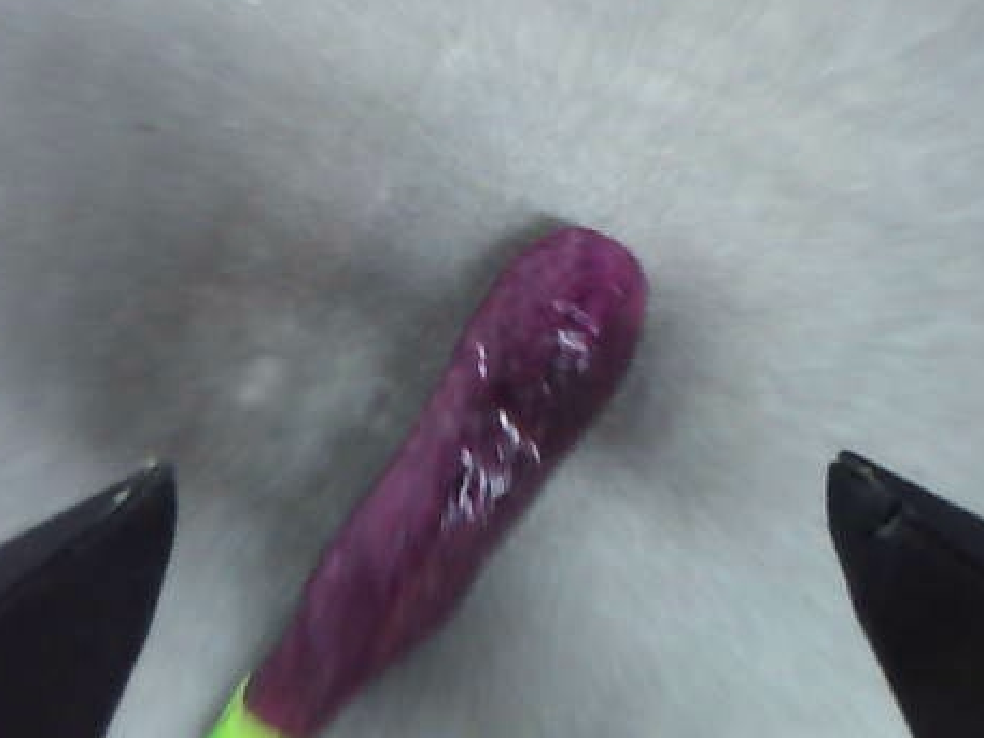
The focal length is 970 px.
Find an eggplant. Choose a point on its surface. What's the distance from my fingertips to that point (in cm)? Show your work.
Where the fingertips would meet: pixel (504, 489), depth ≈ 13.3 cm
Eggplant: pixel (479, 472), depth ≈ 24.1 cm
Ahead = object depth - fingertip depth = 24.1 - 13.3 = 10.8 cm
Right of the fingertips ≈ -0.6 cm
Down from the fingertips ≈ 1.8 cm
Distance = √(ahead² + right² + down²) = √(10.8² + (-0.6)² + 1.8²) = 11.0 cm
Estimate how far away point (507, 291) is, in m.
0.251
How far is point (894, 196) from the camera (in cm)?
26.5
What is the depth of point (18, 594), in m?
0.095
